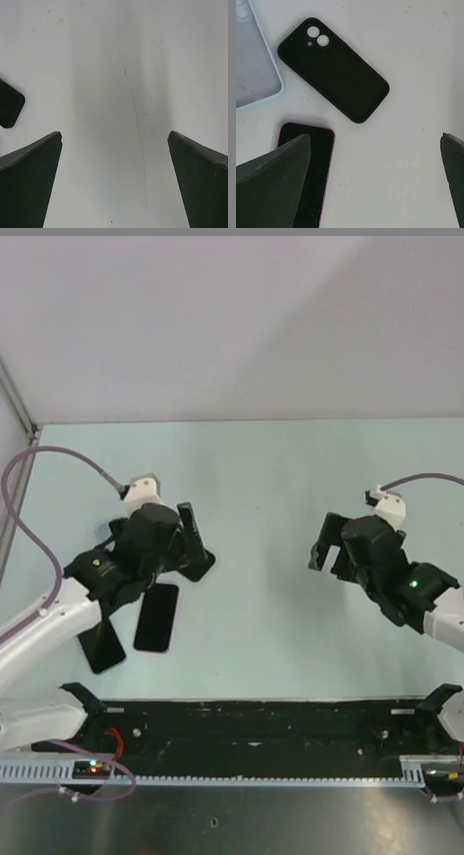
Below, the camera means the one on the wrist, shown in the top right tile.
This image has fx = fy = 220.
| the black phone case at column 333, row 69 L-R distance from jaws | left 57 millimetres |
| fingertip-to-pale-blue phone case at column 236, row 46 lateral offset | left 175 millimetres |
